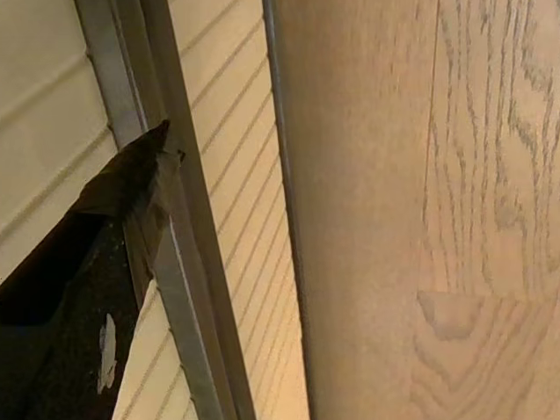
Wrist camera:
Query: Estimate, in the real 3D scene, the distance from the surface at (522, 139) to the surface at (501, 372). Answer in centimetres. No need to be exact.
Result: about 29 cm
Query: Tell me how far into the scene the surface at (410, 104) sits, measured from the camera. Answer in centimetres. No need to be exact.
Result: about 43 cm
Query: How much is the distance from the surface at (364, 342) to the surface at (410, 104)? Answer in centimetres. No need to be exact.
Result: about 29 cm
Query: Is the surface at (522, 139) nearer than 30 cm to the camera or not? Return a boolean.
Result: false
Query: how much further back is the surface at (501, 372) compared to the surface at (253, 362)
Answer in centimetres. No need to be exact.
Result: about 26 cm
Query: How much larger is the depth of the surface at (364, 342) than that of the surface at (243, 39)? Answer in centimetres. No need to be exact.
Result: about 34 cm
